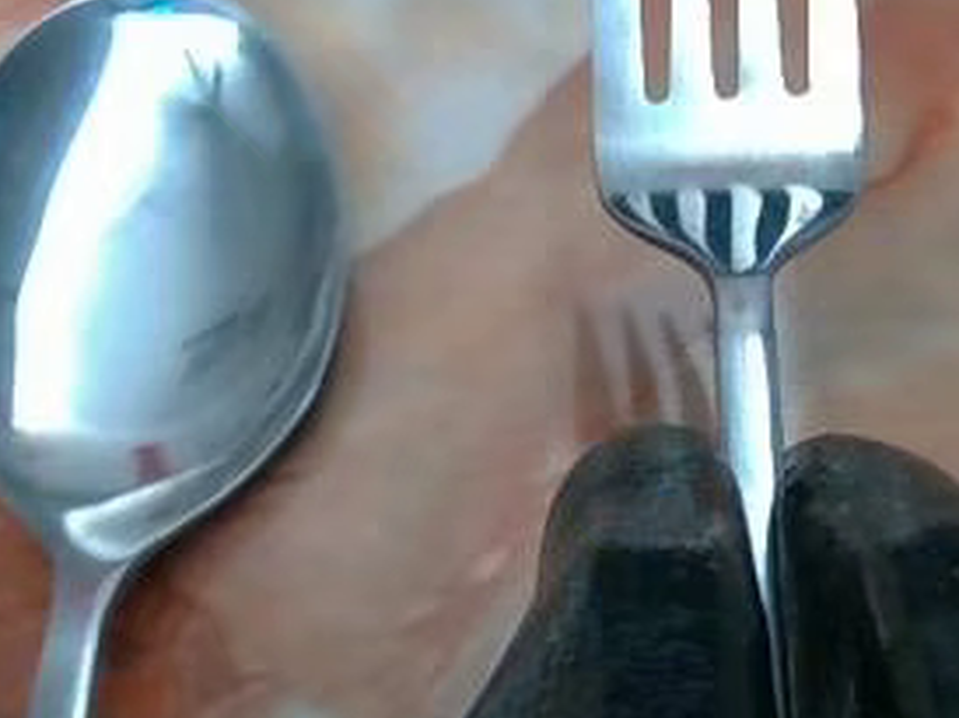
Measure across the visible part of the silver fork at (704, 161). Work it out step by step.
Real size ~ 2.6 cm
Edges: (596, 161), (862, 161)
Size in the image = 862 - 596 = 266 px
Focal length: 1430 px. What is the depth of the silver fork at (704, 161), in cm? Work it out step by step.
Distance = focal length * real size / size in the image = 1430 * 2.6 / 266 = 14.0 cm
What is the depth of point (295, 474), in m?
0.136
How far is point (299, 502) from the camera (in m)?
0.135
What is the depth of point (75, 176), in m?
0.131
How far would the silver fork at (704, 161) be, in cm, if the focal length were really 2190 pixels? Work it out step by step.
Distance = focal length * real size / size in the image = 2190 * 2.6 / 266 = 21.4 cm
